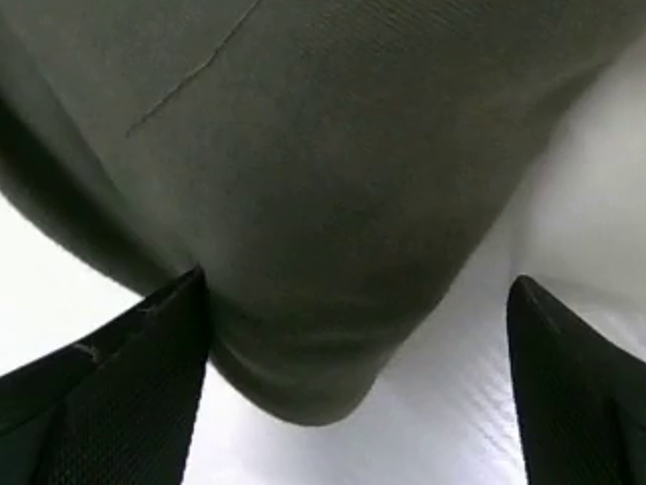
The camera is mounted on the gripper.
viewer distance to the point at x=134, y=330: 11.5 cm.
spatial distance the point at x=562, y=352 to the point at x=396, y=23: 4.8 cm.
farther from viewpoint the point at x=477, y=338 vs the point at x=622, y=162: The point at x=477, y=338.
nearer to lens (the point at x=562, y=352 / the point at x=25, y=197): The point at x=562, y=352.
the point at x=396, y=23 camera depth: 10.0 cm.
lens-to-point at x=477, y=249 distance: 14.6 cm.
